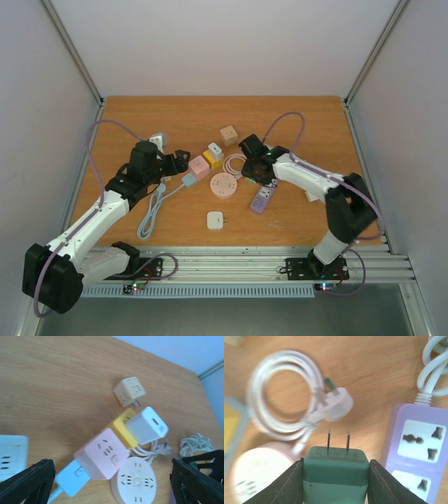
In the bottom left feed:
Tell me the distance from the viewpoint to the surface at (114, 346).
47.2cm
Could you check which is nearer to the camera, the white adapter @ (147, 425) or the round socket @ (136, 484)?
the white adapter
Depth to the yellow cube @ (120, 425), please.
24.1cm
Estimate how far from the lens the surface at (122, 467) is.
27.5cm
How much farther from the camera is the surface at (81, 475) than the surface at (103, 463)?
3.4cm
